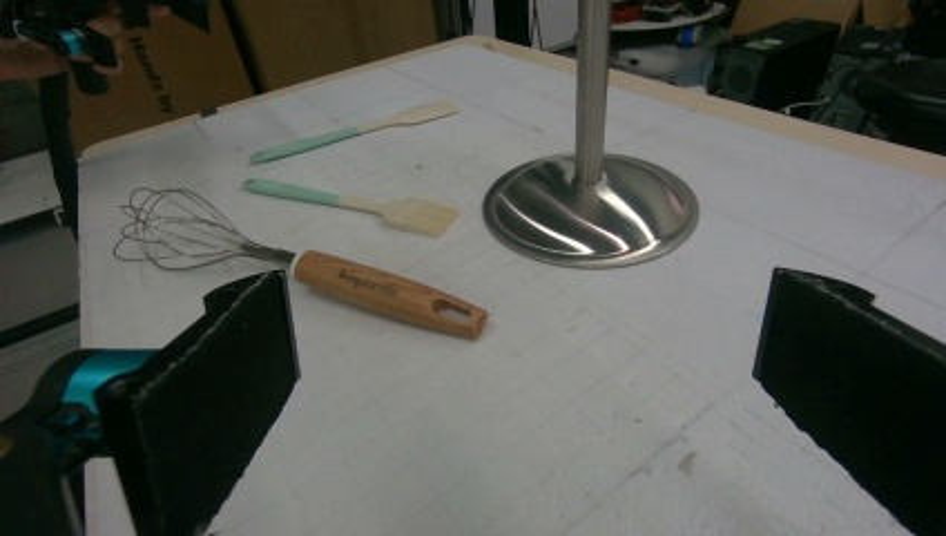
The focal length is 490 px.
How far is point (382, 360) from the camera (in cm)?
25.0
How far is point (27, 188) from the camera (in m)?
1.81
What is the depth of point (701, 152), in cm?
38.7
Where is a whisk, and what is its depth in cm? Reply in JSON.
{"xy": [179, 233], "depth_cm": 37.2}
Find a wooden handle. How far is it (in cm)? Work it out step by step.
Location: (380, 291)
Edges: (382, 314), (394, 276)
Size in pixels = sqrt((394 - 382)^2 + (314 - 276)^2) = 40 px
True size: about 2.2 cm
Distance = focal length * true size / size in pixels = 490 * 2.2 / 40 = 26.9 cm
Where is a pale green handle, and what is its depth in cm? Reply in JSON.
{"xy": [293, 148], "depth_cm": 46.5}
